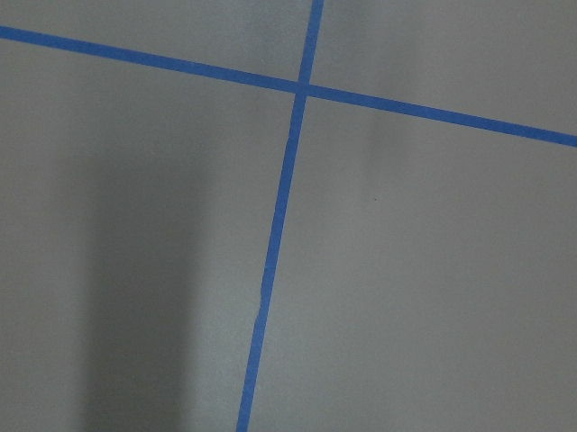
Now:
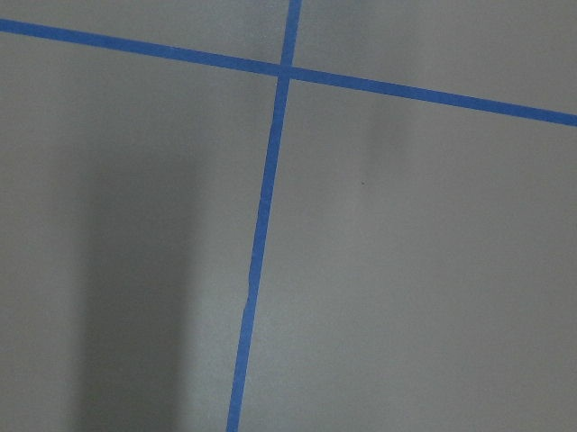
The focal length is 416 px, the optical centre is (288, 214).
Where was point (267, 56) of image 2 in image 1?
[285, 73]
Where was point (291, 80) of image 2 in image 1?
[308, 97]
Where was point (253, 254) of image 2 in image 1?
[266, 266]
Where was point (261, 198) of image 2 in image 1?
[275, 211]
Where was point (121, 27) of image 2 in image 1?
[143, 41]
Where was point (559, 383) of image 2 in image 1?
[560, 399]
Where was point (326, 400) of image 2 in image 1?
[333, 410]
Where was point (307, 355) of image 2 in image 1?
[316, 366]
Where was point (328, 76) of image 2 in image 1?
[344, 95]
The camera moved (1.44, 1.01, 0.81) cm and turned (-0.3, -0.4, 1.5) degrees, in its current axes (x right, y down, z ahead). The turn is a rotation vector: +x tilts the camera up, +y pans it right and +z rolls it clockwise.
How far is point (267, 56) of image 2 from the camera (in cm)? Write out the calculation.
In image 1: (285, 73)
Lens distortion: small
Corrected for the turn = (285, 73) rotated by (0.3, 0.4, -1.5) degrees = (284, 71)
Disparity in x = 284 - 267 = 17 px
Pixels from centre = 284 - 288 = -4 px
Depth = (focal length * move right - pixels from centre * move ahead) / disparity = (416 * 1.44 - (-4) * 0.81) / 17 = (599.04 - (-3.24)) / 17 = 602.28 / 17 = 35.4 cm
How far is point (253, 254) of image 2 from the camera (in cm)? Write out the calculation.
In image 1: (266, 266)
Lens distortion: small
Corrected for the turn = (266, 266) rotated by (0.3, 0.4, -1.5) degrees = (270, 264)
Disparity in x = 270 - 253 = 17 px
Pixels from centre = 270 - 288 = -18 px
Depth = (focal length * move right - pixels from centre * move ahead) / disparity = (416 * 1.44 - (-18) * 0.81) / 17 = (599.04 - (-14.58)) / 17 = 613.62 / 17 = 36.1 cm
